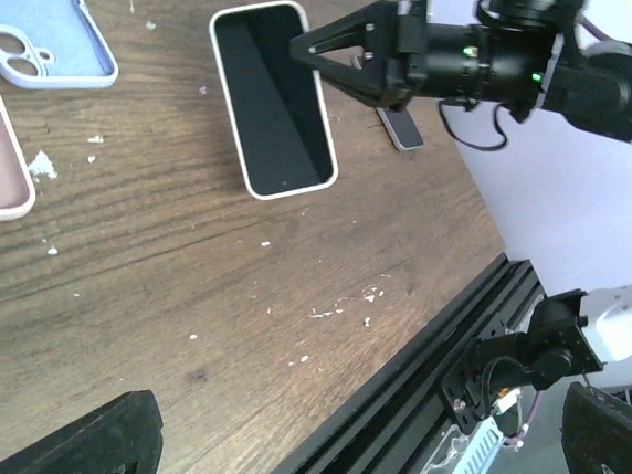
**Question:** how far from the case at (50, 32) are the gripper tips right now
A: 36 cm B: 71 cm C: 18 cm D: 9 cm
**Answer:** A

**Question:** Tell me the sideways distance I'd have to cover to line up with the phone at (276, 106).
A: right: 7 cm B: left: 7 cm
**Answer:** B

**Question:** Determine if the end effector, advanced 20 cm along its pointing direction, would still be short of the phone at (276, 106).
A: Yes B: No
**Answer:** A

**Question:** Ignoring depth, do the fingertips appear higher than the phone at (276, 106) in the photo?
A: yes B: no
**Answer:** B

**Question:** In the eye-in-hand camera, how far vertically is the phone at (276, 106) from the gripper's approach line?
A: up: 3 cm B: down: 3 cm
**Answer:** A

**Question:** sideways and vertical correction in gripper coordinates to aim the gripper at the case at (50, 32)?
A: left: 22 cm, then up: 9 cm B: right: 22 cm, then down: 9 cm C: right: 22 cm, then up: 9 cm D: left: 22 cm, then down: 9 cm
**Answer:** A

